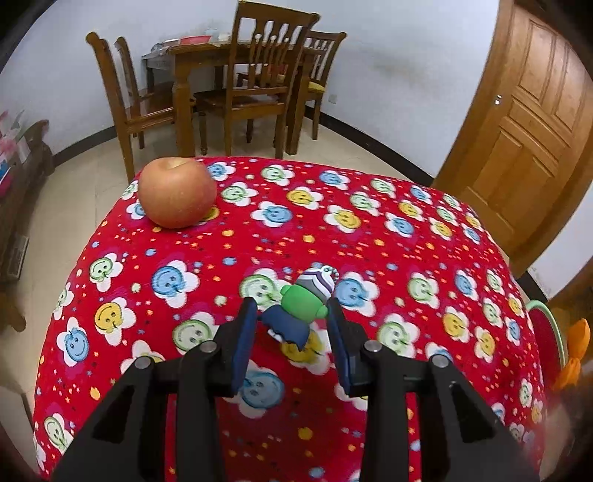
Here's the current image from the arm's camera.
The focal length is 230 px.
Question: the point at (343, 348) or the point at (347, 68) nearer to camera
Answer: Closer: the point at (343, 348)

Question: Roughly how far is the point at (142, 251) from the point at (284, 85) in the actual scene?
Answer: It's about 1136 millimeters.

Question: How far is the point at (343, 348) from the point at (347, 68)?
Answer: Around 2088 millimeters.

Question: Of the two, the point at (412, 135) and the point at (142, 251), which is closest to the camera?
Answer: The point at (142, 251).

Question: Depth to the point at (321, 247), please.
Answer: Approximately 206 millimeters.

Question: From where the camera stands, is the point at (284, 85) or the point at (305, 188) closer?
Answer: Going with the point at (305, 188).

